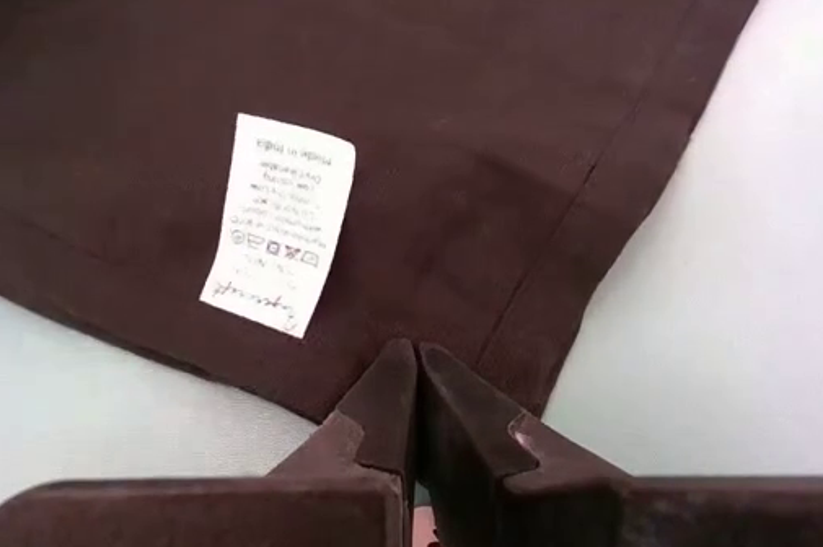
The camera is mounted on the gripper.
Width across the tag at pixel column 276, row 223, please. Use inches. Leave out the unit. 1.1
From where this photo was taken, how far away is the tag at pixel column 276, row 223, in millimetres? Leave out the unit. 127
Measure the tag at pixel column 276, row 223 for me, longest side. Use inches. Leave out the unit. 1.9
